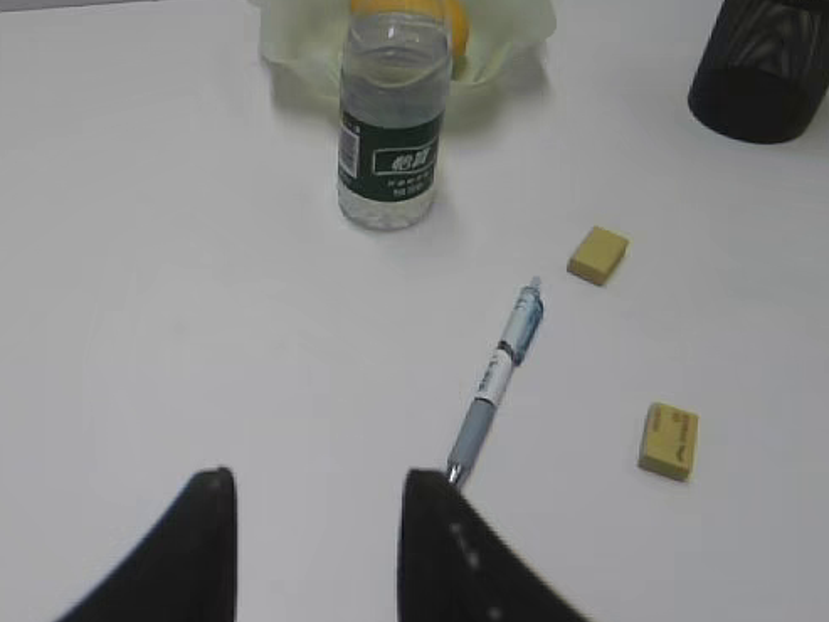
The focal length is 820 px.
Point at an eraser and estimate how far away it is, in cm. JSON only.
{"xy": [602, 249], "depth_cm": 47.0}
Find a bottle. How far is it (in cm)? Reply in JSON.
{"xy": [396, 56], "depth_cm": 42.0}
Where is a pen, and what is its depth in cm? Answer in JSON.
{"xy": [527, 313], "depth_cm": 44.6}
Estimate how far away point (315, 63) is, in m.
0.548
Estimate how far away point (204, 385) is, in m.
0.428
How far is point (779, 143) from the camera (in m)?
0.546
